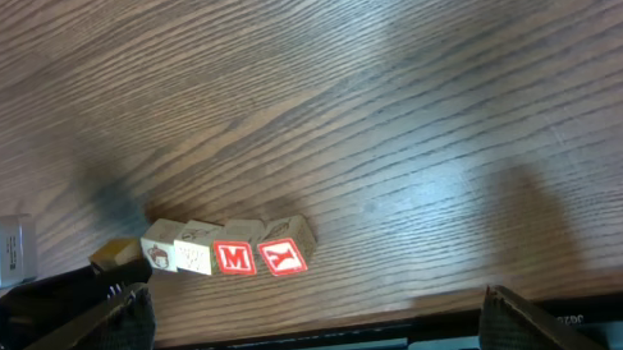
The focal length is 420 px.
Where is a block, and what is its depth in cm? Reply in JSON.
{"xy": [285, 247], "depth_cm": 29.9}
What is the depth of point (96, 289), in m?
0.28
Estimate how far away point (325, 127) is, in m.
0.28
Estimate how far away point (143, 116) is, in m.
0.32
